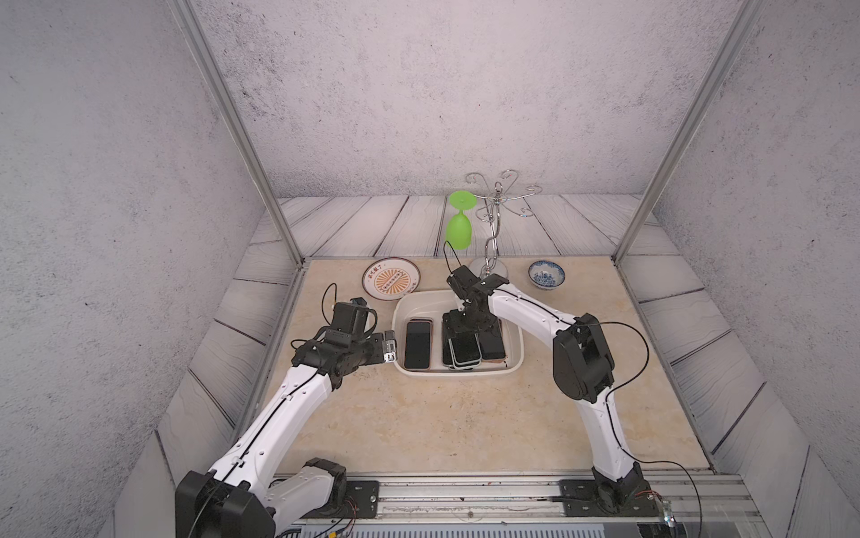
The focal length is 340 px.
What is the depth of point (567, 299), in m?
1.126
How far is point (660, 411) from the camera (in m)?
0.878
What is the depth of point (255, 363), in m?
1.001
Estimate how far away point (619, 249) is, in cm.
122.6
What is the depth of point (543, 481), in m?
0.779
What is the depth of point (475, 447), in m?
0.826
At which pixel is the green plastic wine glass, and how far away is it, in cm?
(458, 236), 99.7 cm
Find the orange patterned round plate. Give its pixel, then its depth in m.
(389, 279), 1.176 m
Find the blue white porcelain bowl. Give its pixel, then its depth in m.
(545, 275), 1.168 m
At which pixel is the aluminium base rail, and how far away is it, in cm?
(497, 499), 76.1 cm
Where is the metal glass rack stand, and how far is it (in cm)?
(487, 264), 116.0 cm
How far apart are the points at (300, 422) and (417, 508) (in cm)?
41.1
